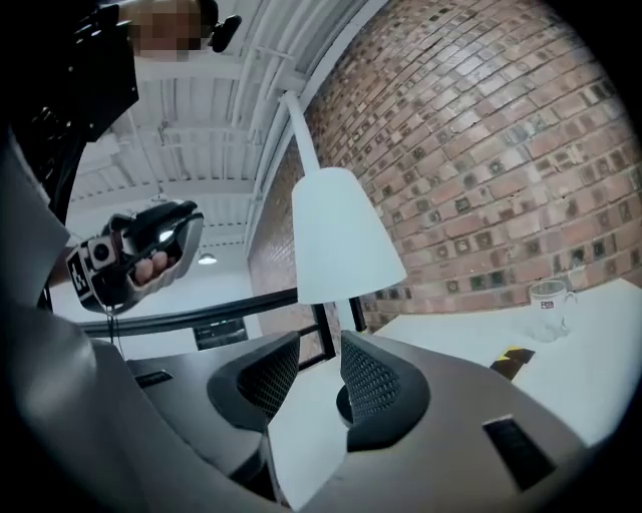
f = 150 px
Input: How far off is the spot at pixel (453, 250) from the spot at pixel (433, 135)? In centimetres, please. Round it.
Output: Best guess: 46cm.
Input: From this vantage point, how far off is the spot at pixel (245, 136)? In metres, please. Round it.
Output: The depth is 1.57m.
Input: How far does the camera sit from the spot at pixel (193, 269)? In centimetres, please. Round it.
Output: I'd estimate 413cm.
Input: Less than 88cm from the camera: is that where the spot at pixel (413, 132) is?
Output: yes
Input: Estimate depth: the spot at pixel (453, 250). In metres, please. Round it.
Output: It's 0.45m away.
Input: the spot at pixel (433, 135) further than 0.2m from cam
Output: yes
